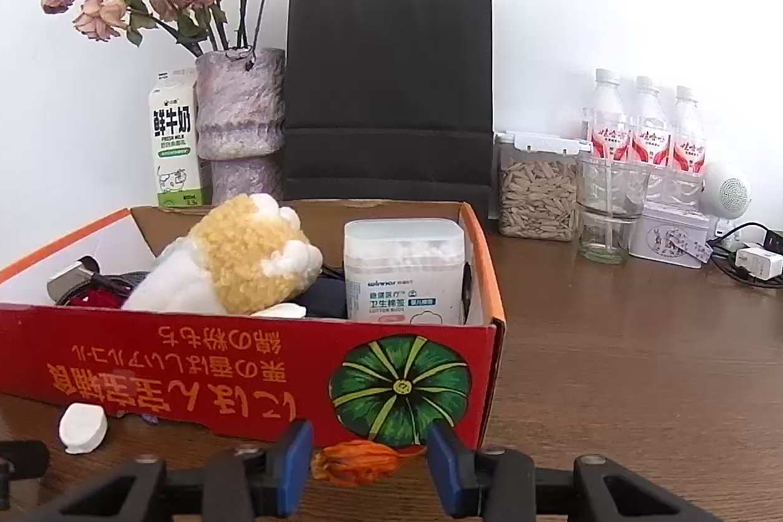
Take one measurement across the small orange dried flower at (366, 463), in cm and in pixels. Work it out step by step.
True span: about 1.4 cm
Opposite edges: (366, 440), (366, 485)
Apparent span = 485 - 440 = 45 px
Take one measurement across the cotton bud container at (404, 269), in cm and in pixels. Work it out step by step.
True span: about 6.4 cm
Opposite edges: (344, 268), (463, 272)
Apparent span = sqrt((463 - 344)^2 + (272 - 268)^2) = 119 px
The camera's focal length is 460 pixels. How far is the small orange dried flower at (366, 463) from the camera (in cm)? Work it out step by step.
Depth = focal length * true span / apparent span = 460 * 1.4 / 45 = 14.3 cm
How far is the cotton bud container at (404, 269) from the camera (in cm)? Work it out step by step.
Depth = focal length * true span / apparent span = 460 * 6.4 / 119 = 24.7 cm
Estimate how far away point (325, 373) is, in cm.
19.0
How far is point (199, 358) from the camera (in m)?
0.196
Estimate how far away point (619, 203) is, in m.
0.443
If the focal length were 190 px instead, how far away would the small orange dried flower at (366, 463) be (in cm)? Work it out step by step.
Depth = focal length * true span / apparent span = 190 * 1.4 / 45 = 5.9 cm
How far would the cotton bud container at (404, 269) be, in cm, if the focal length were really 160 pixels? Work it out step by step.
Depth = focal length * true span / apparent span = 160 * 6.4 / 119 = 8.6 cm
